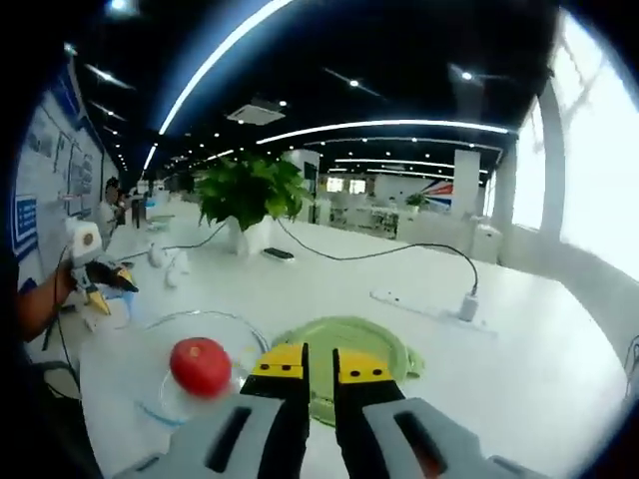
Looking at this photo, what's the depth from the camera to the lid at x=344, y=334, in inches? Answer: 11.9
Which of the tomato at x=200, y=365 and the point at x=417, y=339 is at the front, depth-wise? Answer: tomato at x=200, y=365
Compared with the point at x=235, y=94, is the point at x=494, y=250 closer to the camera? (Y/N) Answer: Y
